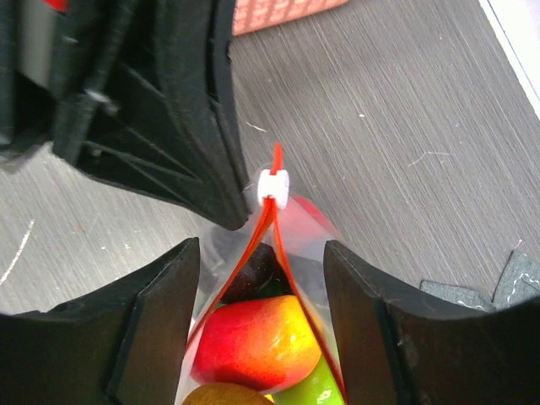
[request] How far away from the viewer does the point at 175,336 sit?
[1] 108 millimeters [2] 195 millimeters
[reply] [1] 108 millimeters
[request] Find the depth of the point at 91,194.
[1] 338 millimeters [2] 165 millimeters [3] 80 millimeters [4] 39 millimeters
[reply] [1] 338 millimeters
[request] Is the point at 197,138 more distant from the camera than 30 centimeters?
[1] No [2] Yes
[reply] [1] No
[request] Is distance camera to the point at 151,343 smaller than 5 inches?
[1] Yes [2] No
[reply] [1] Yes
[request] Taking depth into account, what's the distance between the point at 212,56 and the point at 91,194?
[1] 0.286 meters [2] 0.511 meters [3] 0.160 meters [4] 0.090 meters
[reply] [1] 0.286 meters
